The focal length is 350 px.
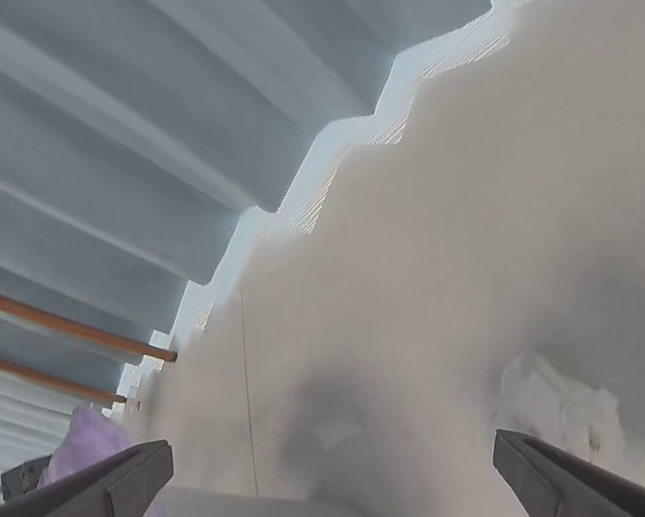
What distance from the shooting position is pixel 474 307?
0.293m

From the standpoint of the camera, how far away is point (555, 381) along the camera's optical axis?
14.7cm

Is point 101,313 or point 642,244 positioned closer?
point 642,244

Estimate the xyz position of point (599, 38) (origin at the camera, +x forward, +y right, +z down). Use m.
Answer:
(0.294, 0.319, -0.260)

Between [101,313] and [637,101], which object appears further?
[101,313]

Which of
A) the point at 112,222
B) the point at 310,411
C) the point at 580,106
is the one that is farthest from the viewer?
the point at 112,222

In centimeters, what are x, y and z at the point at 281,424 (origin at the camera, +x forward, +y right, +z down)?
(40.7, -5.2, 20.6)

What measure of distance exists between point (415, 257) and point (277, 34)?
1.159 ft

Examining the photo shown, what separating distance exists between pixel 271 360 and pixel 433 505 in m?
0.301

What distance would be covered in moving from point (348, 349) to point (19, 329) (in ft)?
2.838

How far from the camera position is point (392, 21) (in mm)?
488

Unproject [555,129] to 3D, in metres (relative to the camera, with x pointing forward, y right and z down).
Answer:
(0.303, 0.238, -0.135)

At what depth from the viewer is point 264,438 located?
1.368 feet

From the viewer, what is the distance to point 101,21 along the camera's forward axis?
380mm

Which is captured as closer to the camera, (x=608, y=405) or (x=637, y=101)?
(x=608, y=405)

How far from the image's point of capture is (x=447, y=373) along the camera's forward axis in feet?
0.932

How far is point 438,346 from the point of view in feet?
0.993

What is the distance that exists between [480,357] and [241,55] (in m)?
0.520

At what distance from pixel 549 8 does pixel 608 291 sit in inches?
16.66

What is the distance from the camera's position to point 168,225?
0.616 meters

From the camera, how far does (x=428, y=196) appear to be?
0.400m

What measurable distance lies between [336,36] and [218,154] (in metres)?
0.250

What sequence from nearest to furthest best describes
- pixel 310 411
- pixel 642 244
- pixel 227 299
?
pixel 642 244, pixel 310 411, pixel 227 299
